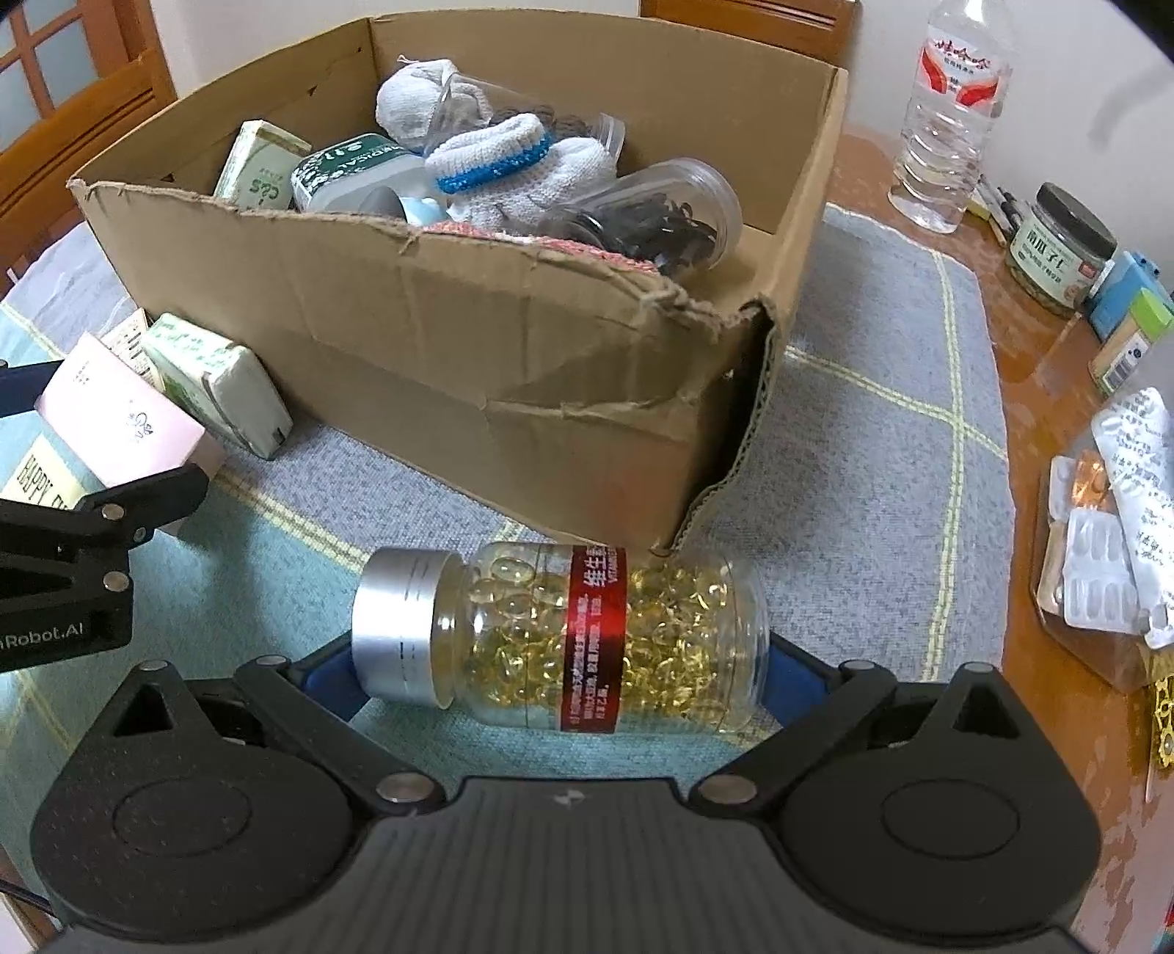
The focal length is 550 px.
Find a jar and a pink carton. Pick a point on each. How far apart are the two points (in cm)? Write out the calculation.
Jar: at (532, 634), depth ≈ 10.3 cm
Pink carton: at (111, 419), depth ≈ 13.9 cm
Gap in the image plane ≈ 16.1 cm
Depth gap = 13.9 - 10.3 = 3.6 cm
Total distance = sqrt(gap in the image plane^2 + depth gap^2) = sqrt(16.1^2 + 3.6^2) = 16.5 cm
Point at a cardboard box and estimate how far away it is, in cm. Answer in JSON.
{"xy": [585, 395], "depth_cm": 9.4}
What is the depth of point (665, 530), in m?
0.13
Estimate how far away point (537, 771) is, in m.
0.13
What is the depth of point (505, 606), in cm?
10.6
